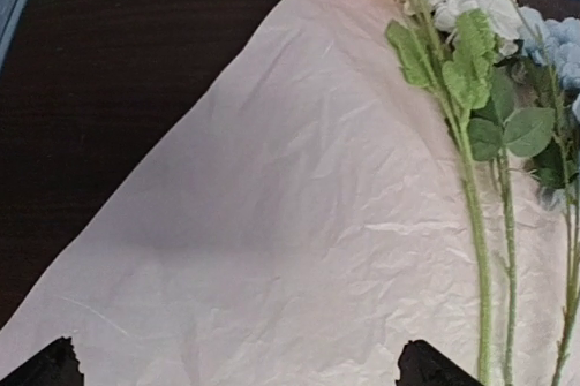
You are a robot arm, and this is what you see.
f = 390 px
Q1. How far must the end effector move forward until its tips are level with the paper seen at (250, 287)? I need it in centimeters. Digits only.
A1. 10.8

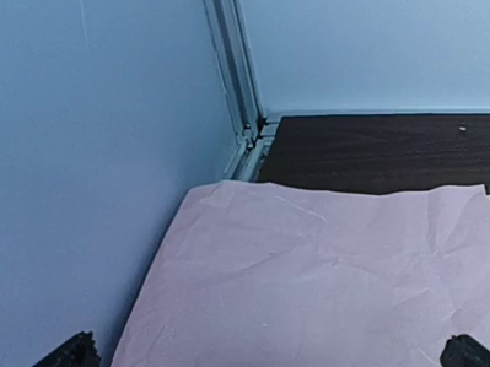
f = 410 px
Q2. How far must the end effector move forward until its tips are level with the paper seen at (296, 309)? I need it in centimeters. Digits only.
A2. 13.0

